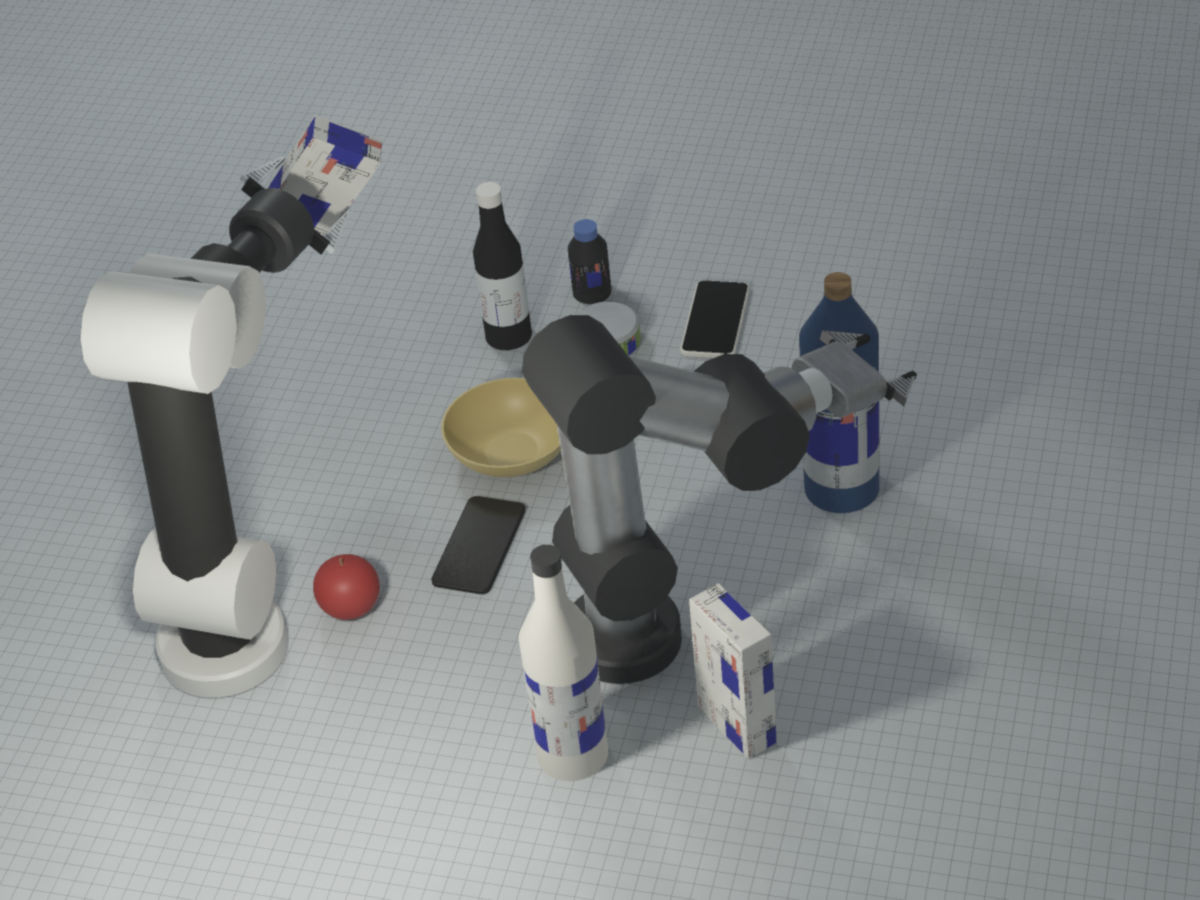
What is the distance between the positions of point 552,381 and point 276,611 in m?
0.519

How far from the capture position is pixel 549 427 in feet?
9.742

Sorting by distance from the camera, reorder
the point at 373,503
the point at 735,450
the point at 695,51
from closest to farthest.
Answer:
the point at 735,450, the point at 373,503, the point at 695,51

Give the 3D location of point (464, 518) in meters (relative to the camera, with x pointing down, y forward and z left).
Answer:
(0.080, 2.873, 0.158)

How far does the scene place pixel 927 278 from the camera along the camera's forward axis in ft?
10.291

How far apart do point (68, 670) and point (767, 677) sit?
2.640 ft

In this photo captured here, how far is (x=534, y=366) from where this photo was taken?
244.8 centimetres

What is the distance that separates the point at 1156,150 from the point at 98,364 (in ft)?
5.022

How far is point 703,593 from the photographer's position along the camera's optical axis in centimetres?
253.0

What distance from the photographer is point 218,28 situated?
3701mm

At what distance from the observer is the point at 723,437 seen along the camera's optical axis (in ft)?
8.038

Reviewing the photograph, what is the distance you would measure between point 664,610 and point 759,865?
340 mm

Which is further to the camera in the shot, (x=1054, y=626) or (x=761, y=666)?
(x=1054, y=626)

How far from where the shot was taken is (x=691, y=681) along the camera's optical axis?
2.671 m

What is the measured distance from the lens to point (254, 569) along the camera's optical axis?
2657 millimetres

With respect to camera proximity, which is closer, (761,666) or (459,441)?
(761,666)

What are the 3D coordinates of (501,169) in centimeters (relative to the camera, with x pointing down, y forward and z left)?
(-38.6, 338.2, 13.6)

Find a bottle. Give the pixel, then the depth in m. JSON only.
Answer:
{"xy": [562, 676], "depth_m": 2.471}
